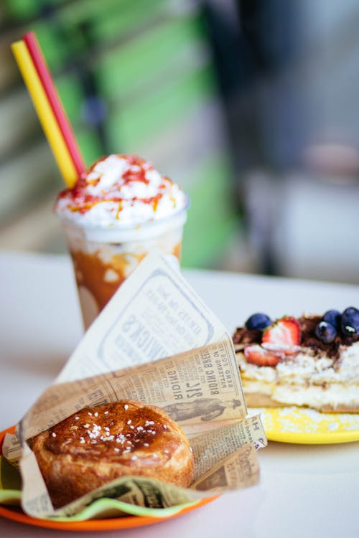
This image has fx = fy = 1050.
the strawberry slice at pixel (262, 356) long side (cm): 3
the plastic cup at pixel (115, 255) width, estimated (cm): 9
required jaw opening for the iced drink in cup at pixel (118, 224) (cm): 10
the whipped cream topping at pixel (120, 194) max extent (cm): 9
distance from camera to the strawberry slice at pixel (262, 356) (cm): 74
